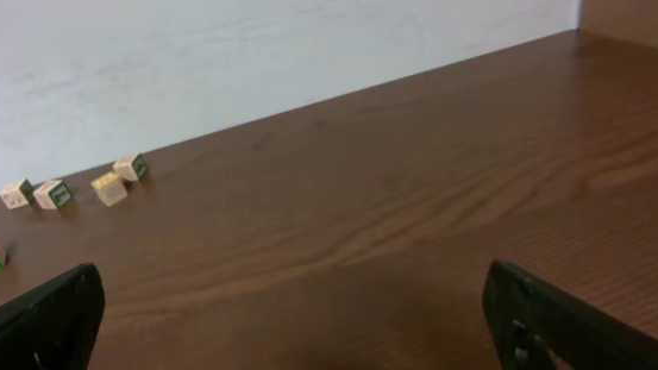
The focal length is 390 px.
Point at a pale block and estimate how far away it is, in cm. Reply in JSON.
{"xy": [52, 193], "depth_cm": 52.4}
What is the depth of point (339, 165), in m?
0.456
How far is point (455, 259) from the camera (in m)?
0.302
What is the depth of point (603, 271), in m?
0.263
